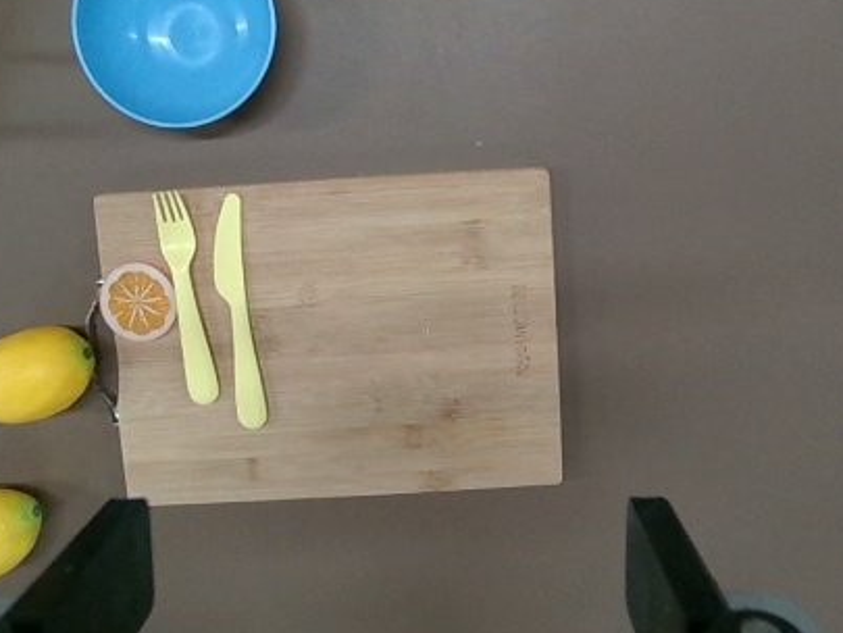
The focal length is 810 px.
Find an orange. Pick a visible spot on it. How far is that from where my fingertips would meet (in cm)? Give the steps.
Where the fingertips would meet: pixel (391, 516), depth: about 16.4 cm
Orange: pixel (136, 290), depth: about 58.1 cm
Forward = object depth - fingertip depth = 58.1 - 16.4 = 41.7 cm
Right of the fingertips: about -21.0 cm
Down from the fingertips: about -0.5 cm
Distance = sqrt(forward^2 + right^2 + down^2) = sqrt(41.7^2 + (-21.0)^2 + (-0.5)^2) = 46.7 cm
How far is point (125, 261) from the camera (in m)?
0.581
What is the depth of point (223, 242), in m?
0.577
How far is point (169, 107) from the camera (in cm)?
55.2
